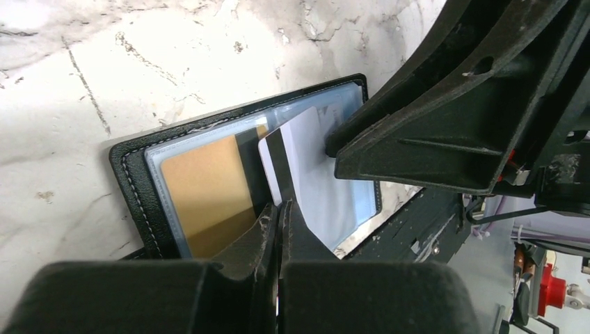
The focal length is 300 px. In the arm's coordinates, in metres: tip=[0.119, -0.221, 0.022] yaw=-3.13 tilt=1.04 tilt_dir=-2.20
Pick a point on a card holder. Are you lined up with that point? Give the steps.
Card holder: pixel (138, 186)
Spot straight below the gripper: (265, 204)
Gap right in the image ~ -0.063 m
Gap up in the image ~ 0.017 m
Image right, in the arm's axes = (cos(yaw), sin(yaw)) = (cos(-3.13), sin(-3.13)) = (-1.000, -0.012)
Image up, in the arm's axes = (-sin(yaw), cos(yaw)) = (0.012, -1.000)
Move = gap right * image right + gap up * image up = -0.063 * (-1.000, -0.012) + 0.017 * (0.012, -1.000) = (0.063, -0.016) m
Goal = tip + move = (0.119, -0.221) + (0.063, -0.016) = (0.182, -0.237) m
Length of the move = sqrt(0.063**2 + (-0.016)**2) = 0.065 m
Lined up (within 0.02 m)? 0.065 >= 0.02, so no
